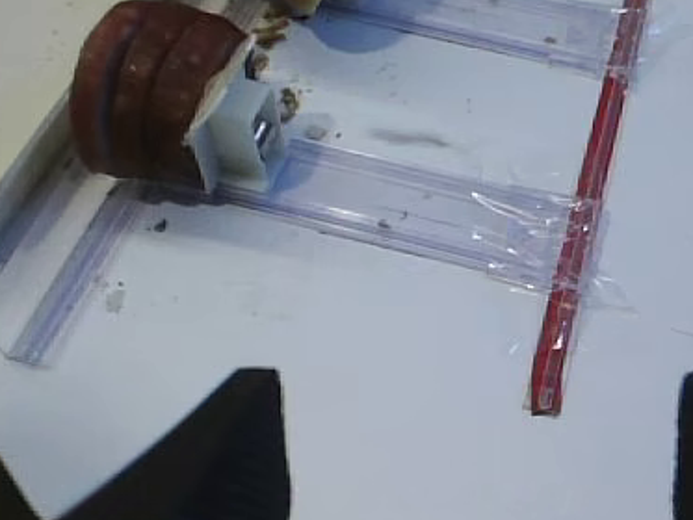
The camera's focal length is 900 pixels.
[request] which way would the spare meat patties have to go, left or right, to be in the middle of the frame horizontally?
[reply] Right
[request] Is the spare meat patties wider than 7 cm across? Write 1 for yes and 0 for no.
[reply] 0
